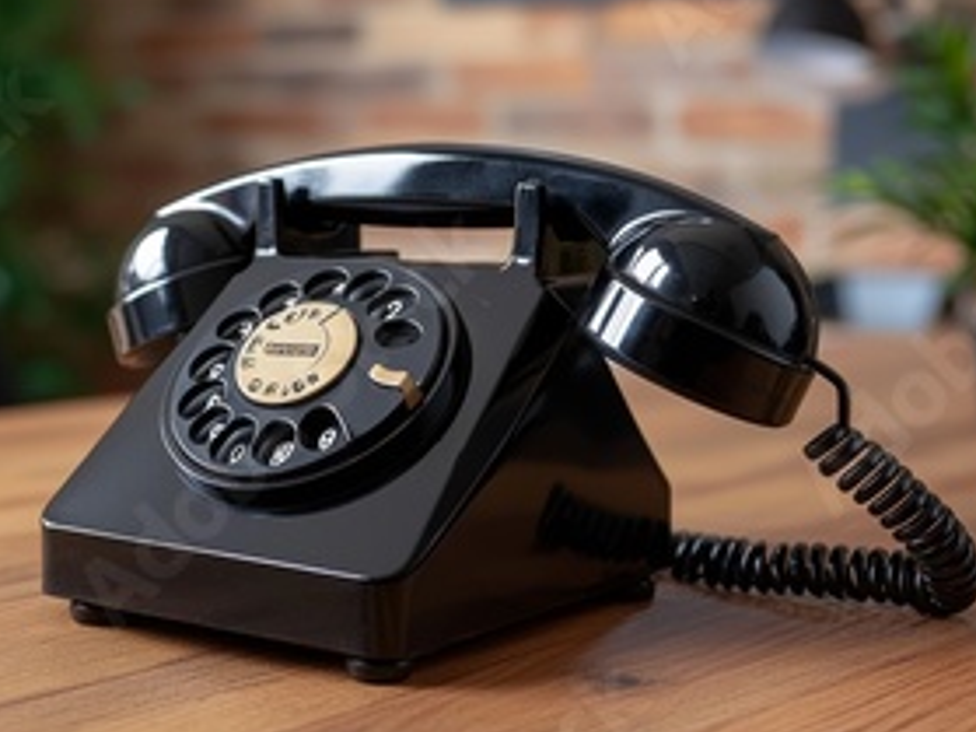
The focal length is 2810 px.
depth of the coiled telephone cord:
35 in
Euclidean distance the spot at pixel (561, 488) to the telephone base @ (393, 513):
3 in
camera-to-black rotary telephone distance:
32 in
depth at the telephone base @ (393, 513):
31 in
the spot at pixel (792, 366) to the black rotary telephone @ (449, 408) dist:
4 in
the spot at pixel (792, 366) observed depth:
33 in
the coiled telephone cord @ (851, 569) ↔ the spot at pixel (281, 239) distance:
8 in
